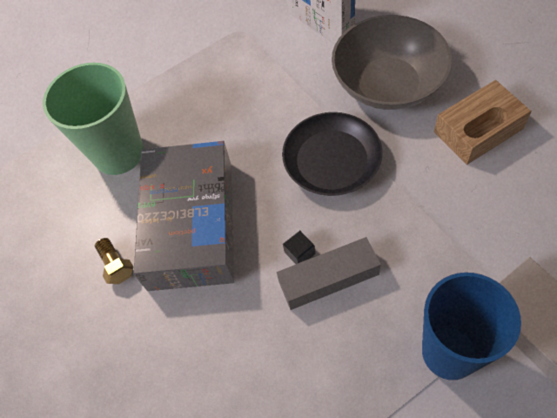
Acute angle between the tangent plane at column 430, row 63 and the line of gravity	42°
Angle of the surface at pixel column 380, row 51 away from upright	52°
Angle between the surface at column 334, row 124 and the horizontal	38°
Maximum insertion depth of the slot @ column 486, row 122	2.1 centimeters
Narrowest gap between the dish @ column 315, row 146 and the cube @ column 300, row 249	4.3 centimeters
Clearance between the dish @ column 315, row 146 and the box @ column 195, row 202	5.4 centimeters
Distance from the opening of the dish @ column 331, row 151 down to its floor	1.3 centimeters
